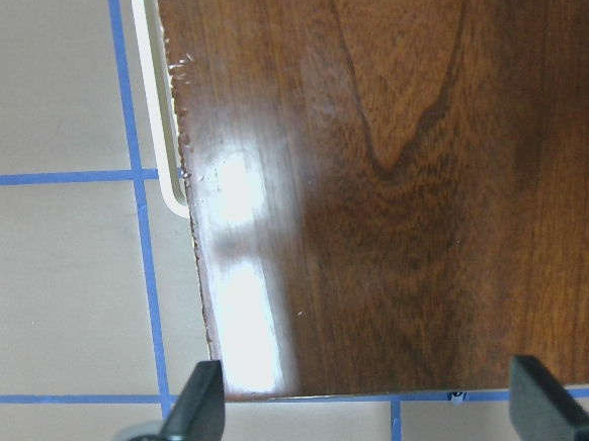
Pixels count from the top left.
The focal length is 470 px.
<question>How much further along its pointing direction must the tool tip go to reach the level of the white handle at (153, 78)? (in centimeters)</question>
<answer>12.9 cm ahead.</answer>
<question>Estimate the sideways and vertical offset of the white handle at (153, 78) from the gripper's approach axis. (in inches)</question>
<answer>Go 4.5 in to the left and 4.5 in up.</answer>
